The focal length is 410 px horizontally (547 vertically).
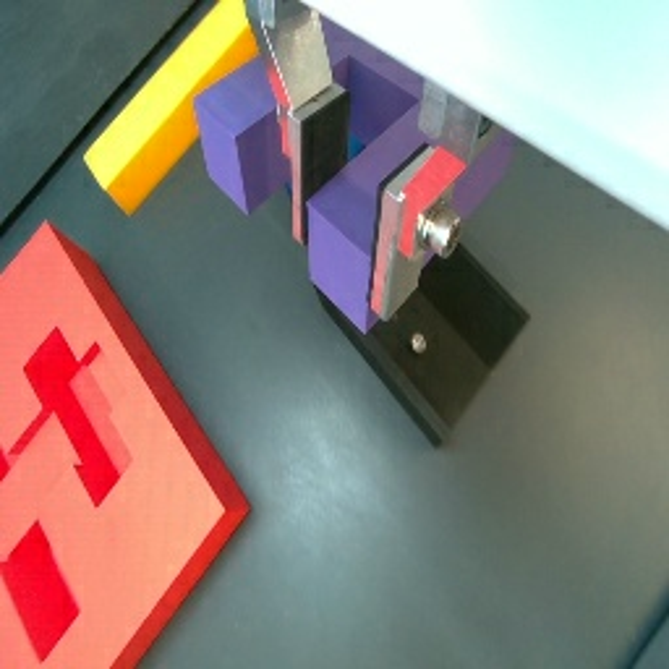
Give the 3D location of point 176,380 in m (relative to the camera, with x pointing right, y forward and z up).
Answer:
(-0.123, 0.336, -0.026)

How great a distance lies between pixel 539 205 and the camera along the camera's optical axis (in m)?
0.319

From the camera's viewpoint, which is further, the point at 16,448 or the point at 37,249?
the point at 37,249

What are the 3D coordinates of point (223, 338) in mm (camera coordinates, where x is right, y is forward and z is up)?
(-85, 337, -1)

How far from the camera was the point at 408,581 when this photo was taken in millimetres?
279

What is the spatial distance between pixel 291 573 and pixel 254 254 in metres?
0.192

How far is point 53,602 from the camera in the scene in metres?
0.286

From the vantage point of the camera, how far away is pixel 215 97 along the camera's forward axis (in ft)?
0.591

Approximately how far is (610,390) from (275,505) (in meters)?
0.246

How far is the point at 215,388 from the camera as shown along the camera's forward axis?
1.080 feet

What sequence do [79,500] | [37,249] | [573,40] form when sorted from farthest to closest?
[37,249] → [79,500] → [573,40]

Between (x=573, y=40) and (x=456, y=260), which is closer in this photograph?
(x=573, y=40)

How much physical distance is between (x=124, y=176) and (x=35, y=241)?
0.259ft

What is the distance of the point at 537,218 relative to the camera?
0.318 metres

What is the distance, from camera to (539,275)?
308 millimetres

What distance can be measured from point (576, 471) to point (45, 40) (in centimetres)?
51.2

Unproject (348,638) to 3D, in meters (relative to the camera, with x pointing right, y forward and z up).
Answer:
(0.015, 0.277, -0.154)

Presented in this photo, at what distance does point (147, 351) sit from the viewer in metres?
0.332

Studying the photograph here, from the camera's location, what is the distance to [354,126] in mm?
213

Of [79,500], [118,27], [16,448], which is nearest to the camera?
[79,500]

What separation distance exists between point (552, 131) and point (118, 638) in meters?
0.295

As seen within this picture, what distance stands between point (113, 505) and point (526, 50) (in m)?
0.289

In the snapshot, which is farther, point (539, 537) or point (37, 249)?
point (37, 249)
